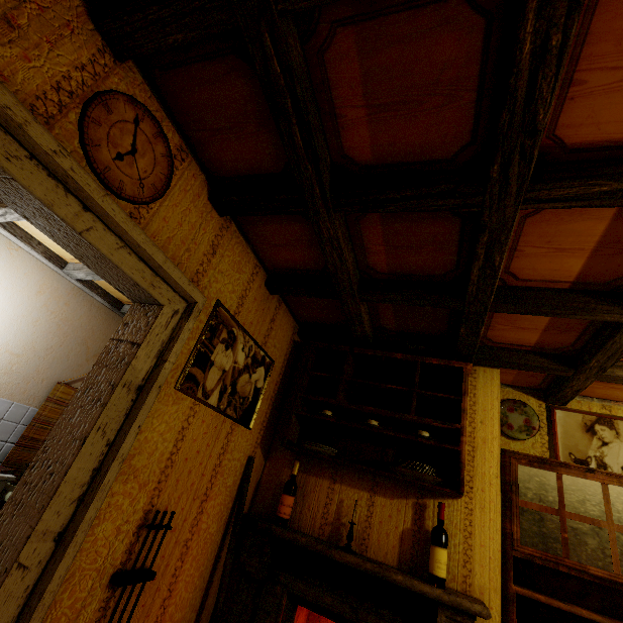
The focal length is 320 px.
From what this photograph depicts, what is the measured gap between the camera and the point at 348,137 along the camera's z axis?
1468 mm

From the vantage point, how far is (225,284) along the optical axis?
2.14 meters

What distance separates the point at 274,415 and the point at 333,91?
8.30ft

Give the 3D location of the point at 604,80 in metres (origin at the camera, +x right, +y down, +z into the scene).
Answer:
(0.97, -0.77, 1.06)

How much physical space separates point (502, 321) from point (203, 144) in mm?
2277

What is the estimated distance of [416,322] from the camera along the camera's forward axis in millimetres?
2681

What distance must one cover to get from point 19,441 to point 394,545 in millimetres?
3821

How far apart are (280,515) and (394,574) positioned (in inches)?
34.7

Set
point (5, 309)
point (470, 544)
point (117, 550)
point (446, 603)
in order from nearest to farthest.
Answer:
point (117, 550), point (446, 603), point (470, 544), point (5, 309)

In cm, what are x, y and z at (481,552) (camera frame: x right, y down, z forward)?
(114, 162, 220)

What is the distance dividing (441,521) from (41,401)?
4.13 m

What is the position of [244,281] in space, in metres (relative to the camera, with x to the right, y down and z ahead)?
(-0.49, -0.22, 2.34)

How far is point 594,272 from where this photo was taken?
1.74 meters

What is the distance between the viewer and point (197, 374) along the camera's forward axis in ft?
6.44

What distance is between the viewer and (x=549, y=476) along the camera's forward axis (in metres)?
2.38

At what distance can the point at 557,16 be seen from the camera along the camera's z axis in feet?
2.87

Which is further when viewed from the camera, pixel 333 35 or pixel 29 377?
pixel 29 377

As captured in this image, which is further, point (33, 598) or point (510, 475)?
point (510, 475)

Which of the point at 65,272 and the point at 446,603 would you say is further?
the point at 65,272

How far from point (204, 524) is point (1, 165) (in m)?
2.23

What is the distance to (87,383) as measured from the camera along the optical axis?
153 centimetres

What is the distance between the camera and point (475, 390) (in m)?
2.75

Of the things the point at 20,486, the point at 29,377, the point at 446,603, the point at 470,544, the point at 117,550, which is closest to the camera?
the point at 20,486
